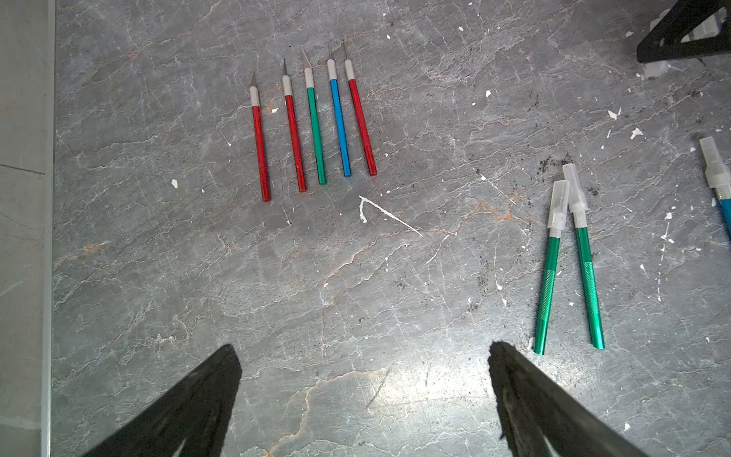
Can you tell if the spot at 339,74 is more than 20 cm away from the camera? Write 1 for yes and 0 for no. 1
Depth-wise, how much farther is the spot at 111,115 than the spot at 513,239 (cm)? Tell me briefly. 5.8 cm, approximately.
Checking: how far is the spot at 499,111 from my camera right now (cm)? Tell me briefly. 24.4 cm from the camera.
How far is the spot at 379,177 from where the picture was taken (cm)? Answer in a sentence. The camera is 25.0 cm from the spot at 379,177.
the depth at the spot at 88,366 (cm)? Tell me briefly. Depth: 26.2 cm.
